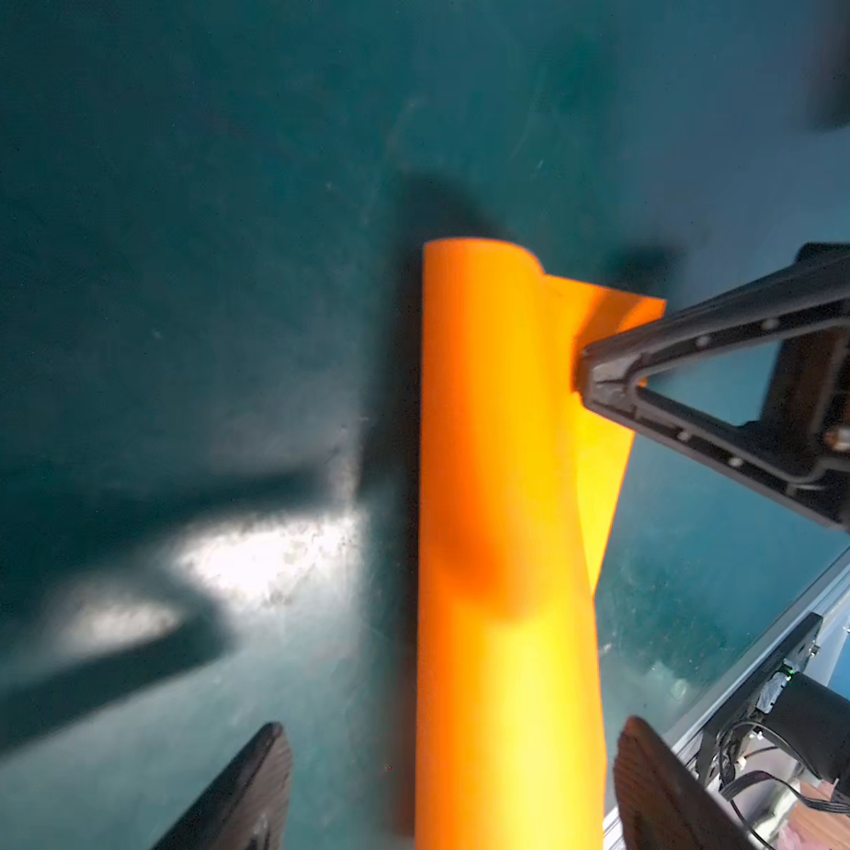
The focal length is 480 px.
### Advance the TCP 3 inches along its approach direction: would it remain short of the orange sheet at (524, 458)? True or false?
False.

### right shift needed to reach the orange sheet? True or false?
True.

